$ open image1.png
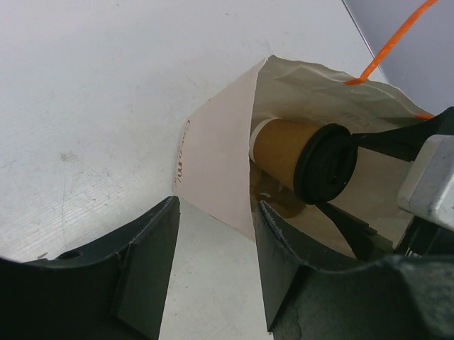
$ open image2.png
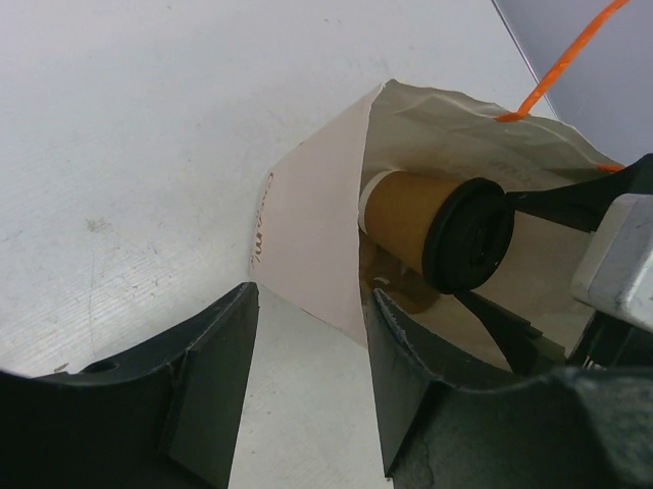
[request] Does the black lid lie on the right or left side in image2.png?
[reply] right
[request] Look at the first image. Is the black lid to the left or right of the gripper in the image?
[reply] right
